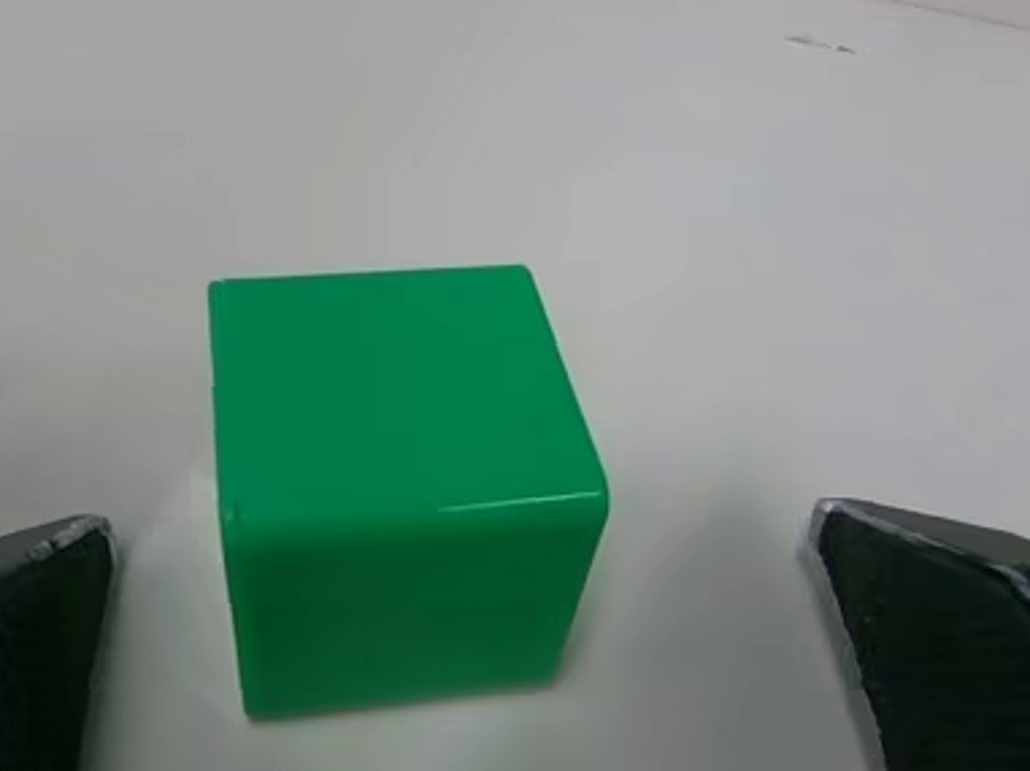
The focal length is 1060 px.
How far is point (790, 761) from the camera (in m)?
0.094
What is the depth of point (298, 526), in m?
0.078
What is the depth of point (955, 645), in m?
0.076
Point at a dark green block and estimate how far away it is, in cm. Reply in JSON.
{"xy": [401, 488], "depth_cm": 8.0}
